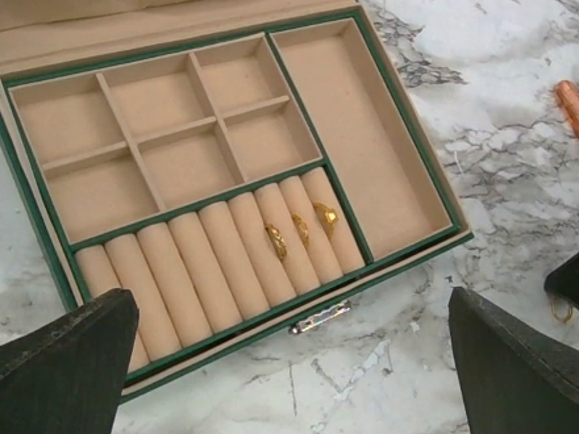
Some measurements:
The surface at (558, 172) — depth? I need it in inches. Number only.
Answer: 18.5
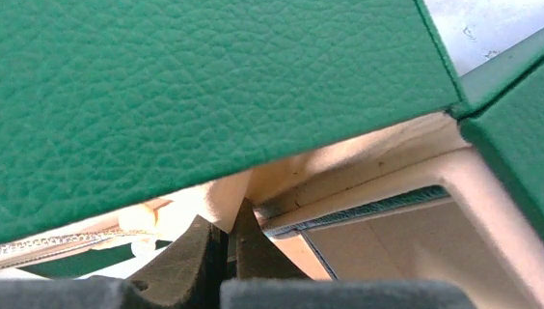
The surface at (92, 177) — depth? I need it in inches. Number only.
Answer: 2.3
